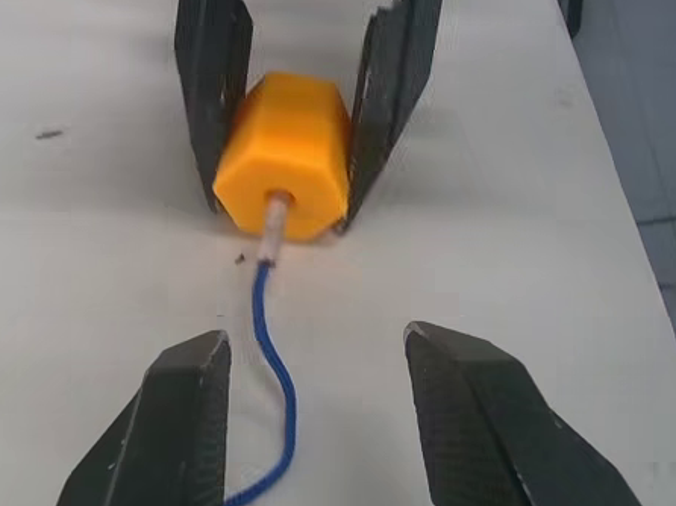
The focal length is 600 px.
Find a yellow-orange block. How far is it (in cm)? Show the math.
Pixel: (290, 134)
Edges: (226, 147), (345, 165)
Apparent span = sqrt((345 - 226)^2 + (165 - 147)^2) = 120 px
True span: about 2.8 cm
Depth = focal length * true span / apparent span = 600 * 2.8 / 120 = 14.0 cm
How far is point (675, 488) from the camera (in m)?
0.115
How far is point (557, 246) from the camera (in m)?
0.150
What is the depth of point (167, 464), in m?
0.063
